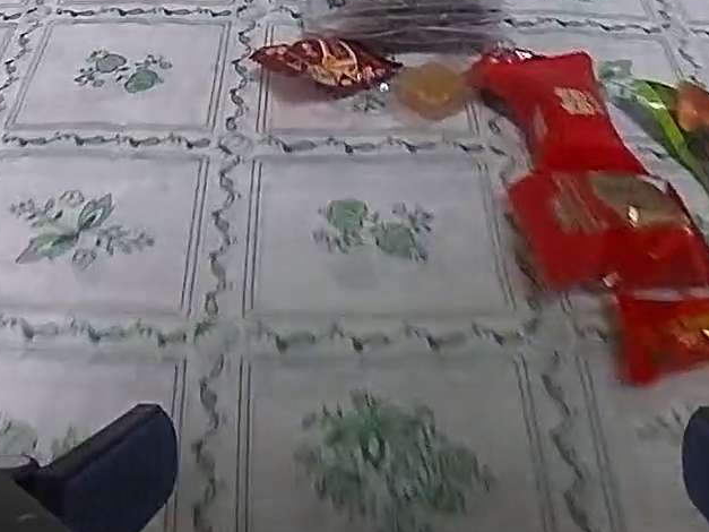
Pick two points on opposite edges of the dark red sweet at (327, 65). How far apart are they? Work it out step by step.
Real size: about 5.1 cm
Endpoints: (263, 47), (387, 82)
Apparent size = sqrt((387 - 263)^2 + (82 - 47)^2) = 129 px
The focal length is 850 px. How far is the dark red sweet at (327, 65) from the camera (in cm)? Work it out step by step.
Depth = focal length * real size / apparent size = 850 * 5.1 / 129 = 33.6 cm
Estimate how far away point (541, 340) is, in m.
0.262
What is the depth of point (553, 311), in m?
0.270
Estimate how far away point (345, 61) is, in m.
0.327
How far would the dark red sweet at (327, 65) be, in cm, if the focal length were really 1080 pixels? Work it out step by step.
Depth = focal length * real size / apparent size = 1080 * 5.1 / 129 = 42.7 cm
